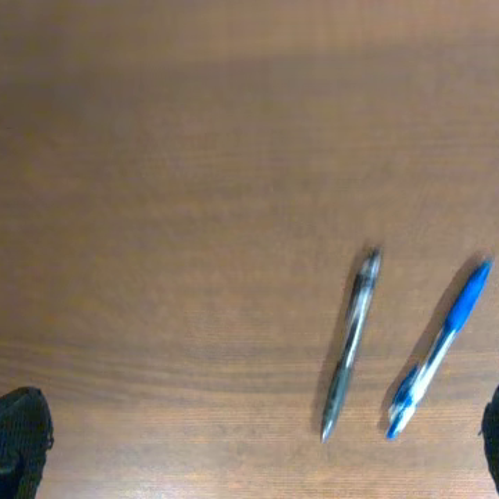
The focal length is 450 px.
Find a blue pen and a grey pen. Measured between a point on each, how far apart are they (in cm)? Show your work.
Blue pen: at (413, 387), depth ~ 31.2 cm
Grey pen: at (366, 276), depth ~ 32.3 cm
Difference across the image ~ 8.2 cm
Depth difference = 32.3 - 31.2 = 1.1 cm
Distance = sqrt(difference across the image**2 + depth difference**2) = sqrt(8.2**2 + 1.1**2) = 8.3 cm
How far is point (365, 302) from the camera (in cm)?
32.2
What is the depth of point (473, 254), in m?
0.322
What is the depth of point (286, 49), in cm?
35.2
